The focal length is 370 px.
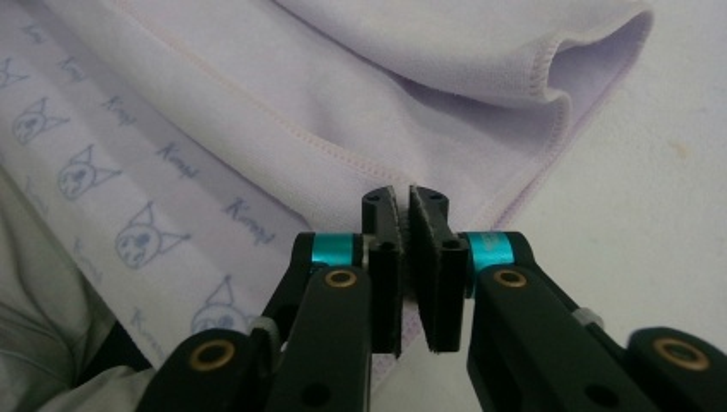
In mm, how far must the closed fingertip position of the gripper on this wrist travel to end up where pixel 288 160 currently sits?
46

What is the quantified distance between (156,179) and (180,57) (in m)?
0.054

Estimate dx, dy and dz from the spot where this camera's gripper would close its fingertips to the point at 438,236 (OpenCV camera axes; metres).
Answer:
(0.008, -0.002, -0.031)

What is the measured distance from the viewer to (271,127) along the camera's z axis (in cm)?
13.9

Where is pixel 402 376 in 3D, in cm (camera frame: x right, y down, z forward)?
(1.3, 5.6, 12.2)

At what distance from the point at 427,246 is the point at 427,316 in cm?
1.6

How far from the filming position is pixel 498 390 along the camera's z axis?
0.215 feet

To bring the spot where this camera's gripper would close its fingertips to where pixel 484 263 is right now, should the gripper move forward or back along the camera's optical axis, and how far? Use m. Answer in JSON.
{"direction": "back", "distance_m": 0.032}

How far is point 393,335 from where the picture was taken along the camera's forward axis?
81 millimetres

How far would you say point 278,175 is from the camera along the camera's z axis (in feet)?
0.420

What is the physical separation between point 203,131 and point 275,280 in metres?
0.073

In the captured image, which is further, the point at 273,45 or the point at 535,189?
the point at 273,45

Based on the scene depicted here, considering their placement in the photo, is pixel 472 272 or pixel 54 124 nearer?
pixel 472 272

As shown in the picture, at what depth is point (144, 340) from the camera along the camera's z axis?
0.119 meters

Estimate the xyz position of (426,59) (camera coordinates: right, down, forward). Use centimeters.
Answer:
(2.9, -6.6, 16.6)

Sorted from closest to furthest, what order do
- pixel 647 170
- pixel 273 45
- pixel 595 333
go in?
pixel 595 333 → pixel 647 170 → pixel 273 45

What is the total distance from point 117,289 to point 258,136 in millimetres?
73

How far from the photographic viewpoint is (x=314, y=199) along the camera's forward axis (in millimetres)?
123

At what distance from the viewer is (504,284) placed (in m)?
0.068

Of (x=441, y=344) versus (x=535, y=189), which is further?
(x=535, y=189)

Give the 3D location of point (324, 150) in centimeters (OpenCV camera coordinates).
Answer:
(-1.3, -2.0, 13.2)

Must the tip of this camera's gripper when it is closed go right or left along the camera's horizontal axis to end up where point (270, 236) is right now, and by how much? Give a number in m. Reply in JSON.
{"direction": "left", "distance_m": 0.042}

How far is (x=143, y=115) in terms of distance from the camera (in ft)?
0.582

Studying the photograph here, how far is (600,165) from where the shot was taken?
0.542 ft

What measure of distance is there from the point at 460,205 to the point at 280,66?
0.122 meters

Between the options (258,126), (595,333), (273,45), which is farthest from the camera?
(273,45)

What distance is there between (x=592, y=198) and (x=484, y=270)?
11.3cm
